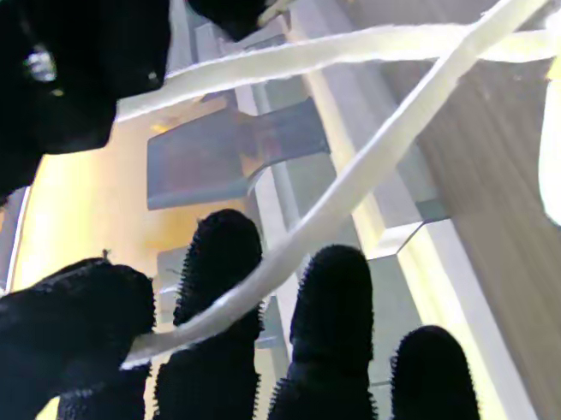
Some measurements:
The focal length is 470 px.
**Camera distance of the point at column 424, row 370? Tell me briefly.**
Looks like 116 mm.

**what is distance of the point at column 187, row 134 to the camera
Tell me briefly.**
About 693 mm from the camera.

**Find the distance between the point at column 181, row 403 and the camera. Tell me briefly.**
Somewhere near 90 mm.

**If I'm looking through this camera, how far away is the point at column 491, row 269? Tell me briefly.**
Somewhere near 397 mm.

**Camera distance of the point at column 44, row 261? Tell me briefly.**
Around 609 mm.

**Please determine how far apart the point at column 546, row 387 and the point at column 187, row 134 are. Tell me briefly.**
I'd say 524 mm.

